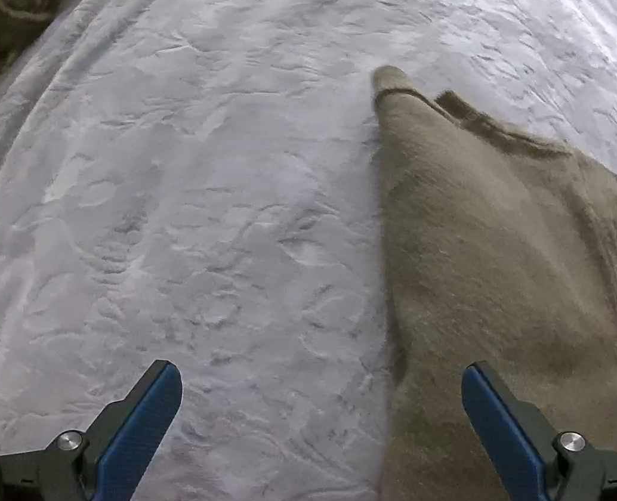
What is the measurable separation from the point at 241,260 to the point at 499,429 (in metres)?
0.168

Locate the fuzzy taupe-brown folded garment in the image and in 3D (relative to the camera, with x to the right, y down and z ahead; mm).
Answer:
(508, 284), at (102, 17, 167)

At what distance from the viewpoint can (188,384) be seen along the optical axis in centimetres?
18.9

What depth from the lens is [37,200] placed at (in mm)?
225

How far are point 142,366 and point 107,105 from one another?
0.206 m

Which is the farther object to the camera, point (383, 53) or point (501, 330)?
point (383, 53)

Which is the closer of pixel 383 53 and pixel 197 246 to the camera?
pixel 197 246

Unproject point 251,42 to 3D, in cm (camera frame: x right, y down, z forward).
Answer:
(-4.9, -17.7, 27.3)

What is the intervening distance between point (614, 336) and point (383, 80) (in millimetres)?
238

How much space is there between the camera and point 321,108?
25.4cm

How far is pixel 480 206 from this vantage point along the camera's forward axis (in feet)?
0.597

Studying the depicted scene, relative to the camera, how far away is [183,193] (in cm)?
23.0

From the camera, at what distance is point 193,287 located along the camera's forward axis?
0.209 metres

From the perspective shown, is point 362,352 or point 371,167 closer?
point 362,352

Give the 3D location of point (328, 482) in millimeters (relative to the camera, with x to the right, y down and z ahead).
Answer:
(10, 126, 171)

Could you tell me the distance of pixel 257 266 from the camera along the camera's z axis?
21.5 centimetres

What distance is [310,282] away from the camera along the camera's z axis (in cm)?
21.2

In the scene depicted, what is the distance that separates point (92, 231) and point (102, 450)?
193 mm

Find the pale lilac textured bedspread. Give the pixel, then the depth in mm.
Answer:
(175, 211), 225 mm
